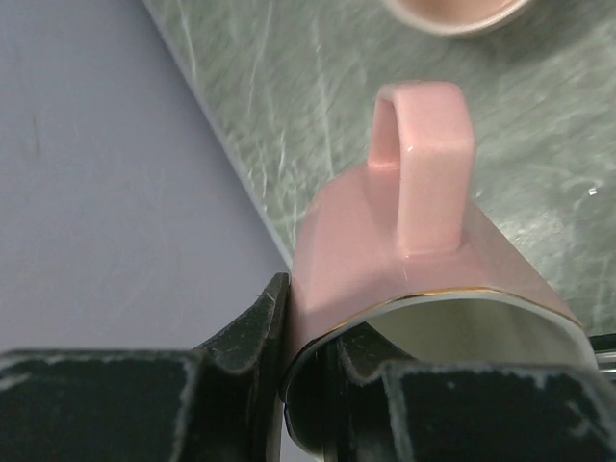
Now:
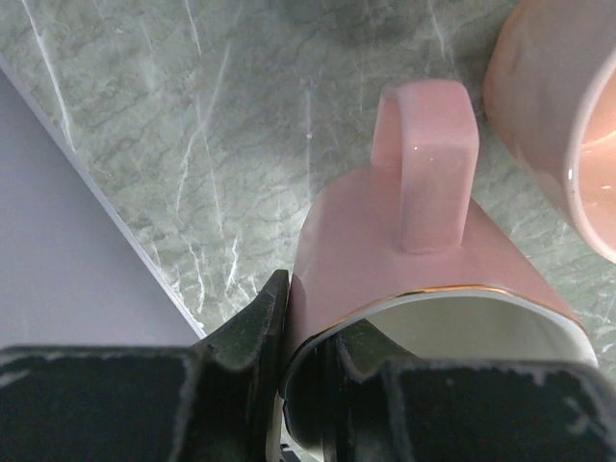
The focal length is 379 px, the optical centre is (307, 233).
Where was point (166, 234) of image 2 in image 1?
[243, 134]
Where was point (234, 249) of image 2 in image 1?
[282, 140]
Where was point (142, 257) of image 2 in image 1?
[233, 161]
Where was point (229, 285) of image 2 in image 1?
[280, 171]
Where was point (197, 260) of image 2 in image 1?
[261, 152]
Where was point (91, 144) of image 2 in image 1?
[205, 78]
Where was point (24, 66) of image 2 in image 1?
[177, 38]
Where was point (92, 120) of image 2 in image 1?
[206, 63]
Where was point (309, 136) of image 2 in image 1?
[318, 48]
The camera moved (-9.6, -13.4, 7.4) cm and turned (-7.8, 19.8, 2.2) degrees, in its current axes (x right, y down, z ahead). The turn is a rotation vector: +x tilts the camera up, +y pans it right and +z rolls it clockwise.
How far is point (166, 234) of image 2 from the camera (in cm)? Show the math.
Same point in image 1: (243, 134)
Lens distortion: small
With the camera's turn undone = (243, 134) rotated by (7.8, -19.8, -2.2) degrees = (80, 64)
Shift in y = 64 - 234 = -170 px
Pixels from centre = 64 - 233 = -169 px
Depth = (focal length · move down - pixels from centre · move ahead) / shift = (379 · (-13.4) - (-169) · 7.4) / (-170) = (-5078.6 - (-1250.6)) / (-170) = -3828 / (-170) = 22.5 cm
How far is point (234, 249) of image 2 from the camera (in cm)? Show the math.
Same point in image 1: (282, 140)
Lens distortion: small
With the camera's turn undone = (282, 140) rotated by (7.8, -19.8, -2.2) degrees = (131, 75)
Shift in y = 75 - 249 = -174 px
Pixels from centre = 75 - 233 = -158 px
Depth = (focal length · move down - pixels from centre · move ahead) / shift = (379 · (-13.4) - (-158) · 7.4) / (-174) = (-5078.6 - (-1169.2)) / (-174) = -3909.4 / (-174) = 22.5 cm
